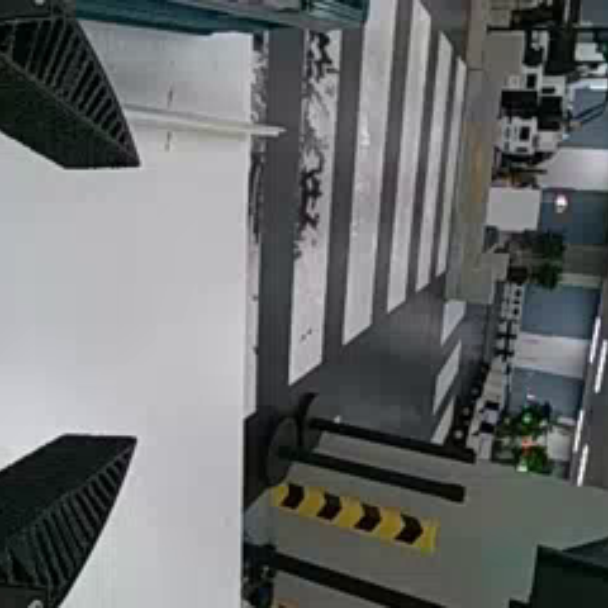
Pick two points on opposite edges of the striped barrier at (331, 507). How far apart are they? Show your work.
Actual size ≈ 78.6 cm
Edges: (272, 490), (434, 539)
Apparent size = √((434 − 272)² + (539 − 490)²) = 169 px
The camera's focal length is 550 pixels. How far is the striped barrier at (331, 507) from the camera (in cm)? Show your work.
Distance from the camera = focal length × actual size ÷ apparent size = 550 × 78.6 ÷ 169 = 255.8 cm
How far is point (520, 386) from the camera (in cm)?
1385.2
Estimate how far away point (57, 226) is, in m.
0.385
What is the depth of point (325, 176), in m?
2.716
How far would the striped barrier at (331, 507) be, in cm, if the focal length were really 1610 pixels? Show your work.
Distance from the camera = focal length × actual size ÷ apparent size = 1610 × 78.6 ÷ 169 = 748.8 cm
